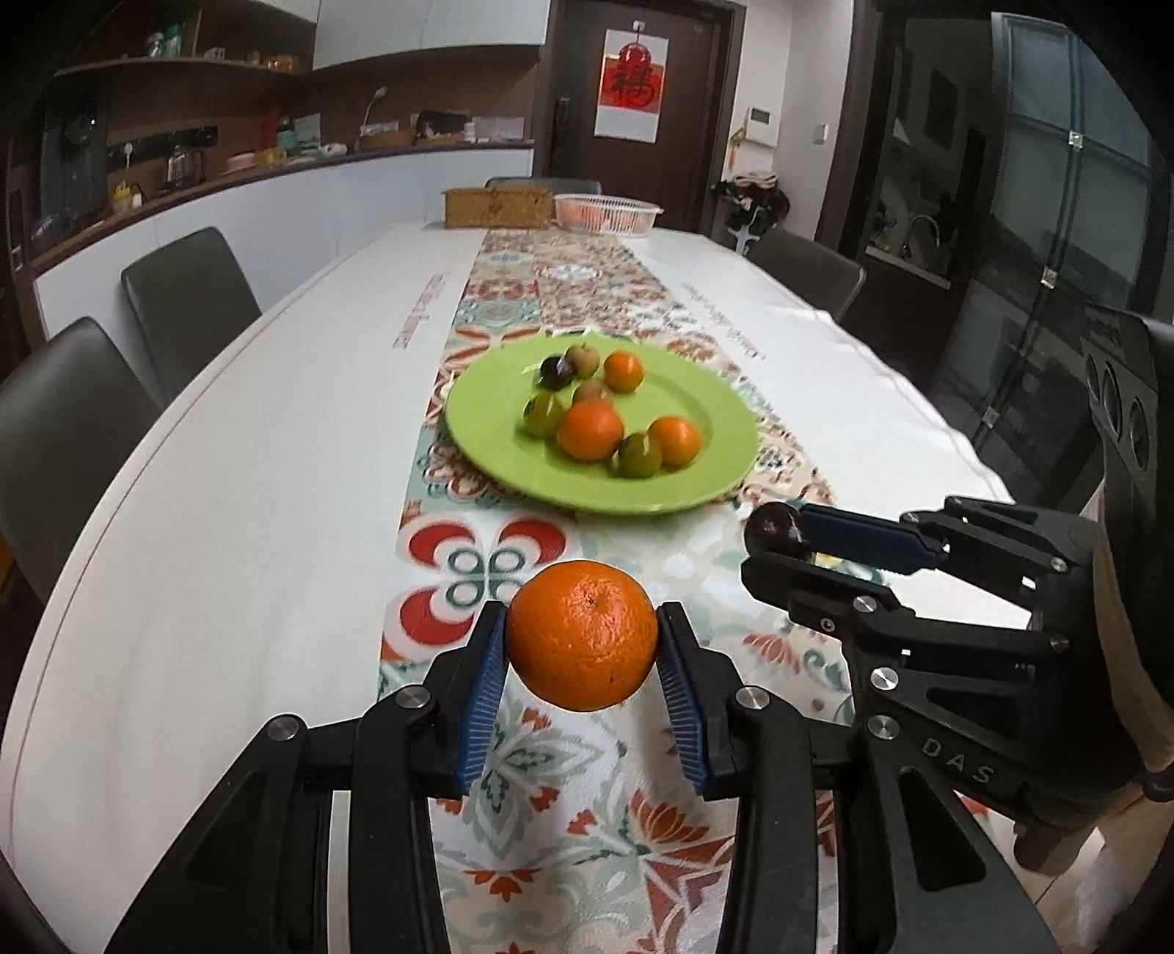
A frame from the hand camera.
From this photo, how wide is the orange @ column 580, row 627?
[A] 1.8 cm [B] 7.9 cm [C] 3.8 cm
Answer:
C
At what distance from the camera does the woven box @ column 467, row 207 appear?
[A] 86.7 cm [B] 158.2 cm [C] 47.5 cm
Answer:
A
